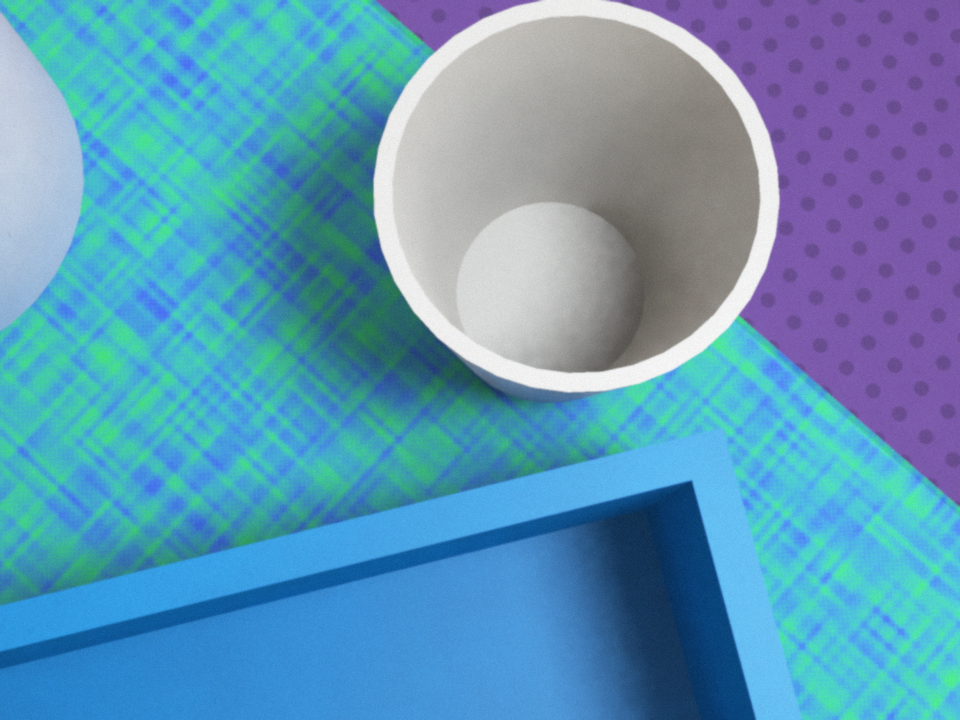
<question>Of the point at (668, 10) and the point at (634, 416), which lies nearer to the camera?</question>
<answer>the point at (634, 416)</answer>
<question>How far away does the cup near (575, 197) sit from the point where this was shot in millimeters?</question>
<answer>344 mm</answer>
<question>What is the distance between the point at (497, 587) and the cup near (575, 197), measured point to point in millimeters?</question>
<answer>84 mm</answer>
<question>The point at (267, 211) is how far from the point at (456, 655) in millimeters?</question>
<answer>104 mm</answer>
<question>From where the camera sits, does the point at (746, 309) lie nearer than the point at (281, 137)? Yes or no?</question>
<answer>no</answer>
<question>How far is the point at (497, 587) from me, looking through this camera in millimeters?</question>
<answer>336 mm</answer>
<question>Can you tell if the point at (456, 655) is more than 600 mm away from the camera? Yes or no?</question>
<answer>no</answer>
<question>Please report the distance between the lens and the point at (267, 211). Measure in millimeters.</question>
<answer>352 mm</answer>
